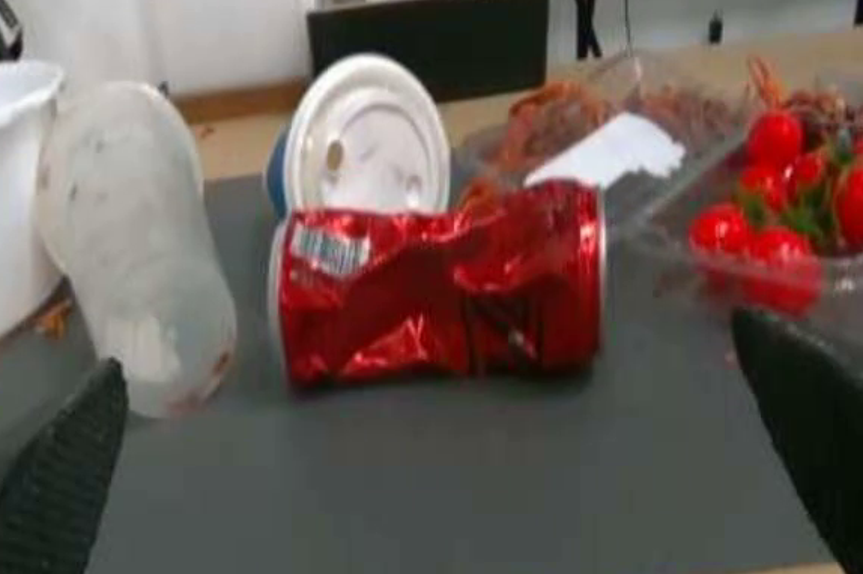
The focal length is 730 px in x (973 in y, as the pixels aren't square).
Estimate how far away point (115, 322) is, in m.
0.297
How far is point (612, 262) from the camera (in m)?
0.352
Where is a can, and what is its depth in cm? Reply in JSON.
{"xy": [439, 278], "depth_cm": 29.7}
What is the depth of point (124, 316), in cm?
29.7
